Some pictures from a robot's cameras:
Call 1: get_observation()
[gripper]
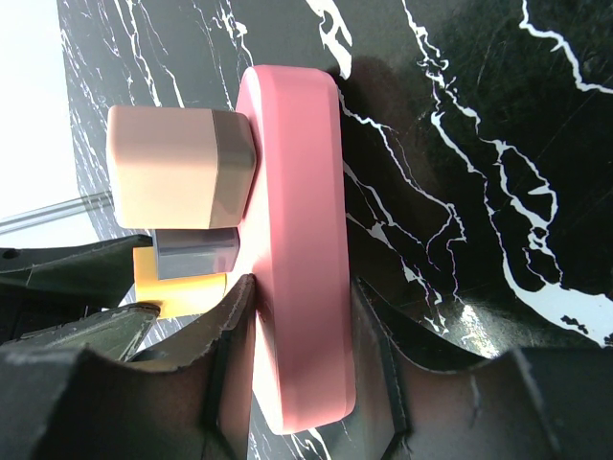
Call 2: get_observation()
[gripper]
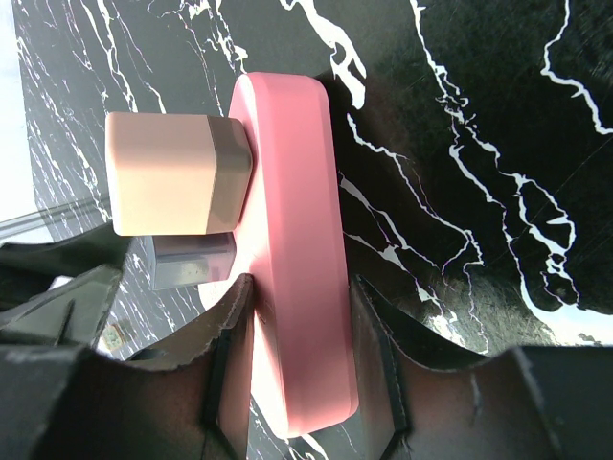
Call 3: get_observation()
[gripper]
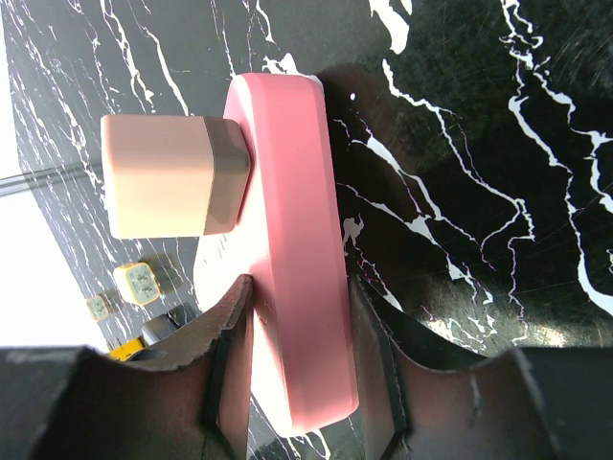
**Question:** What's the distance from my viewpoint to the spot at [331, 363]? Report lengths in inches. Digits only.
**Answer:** 5.1

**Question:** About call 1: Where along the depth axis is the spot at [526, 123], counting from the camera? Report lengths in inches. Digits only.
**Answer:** 3.8

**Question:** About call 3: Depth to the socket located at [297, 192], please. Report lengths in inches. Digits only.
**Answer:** 5.0

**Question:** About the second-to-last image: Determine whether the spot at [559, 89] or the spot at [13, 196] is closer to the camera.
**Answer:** spot at [559, 89]

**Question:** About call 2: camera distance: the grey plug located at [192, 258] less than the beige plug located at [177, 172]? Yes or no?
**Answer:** No.

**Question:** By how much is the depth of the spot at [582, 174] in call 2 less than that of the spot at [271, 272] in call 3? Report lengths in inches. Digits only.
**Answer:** 1.0

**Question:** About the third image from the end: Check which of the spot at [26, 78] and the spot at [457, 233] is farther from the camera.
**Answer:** spot at [26, 78]

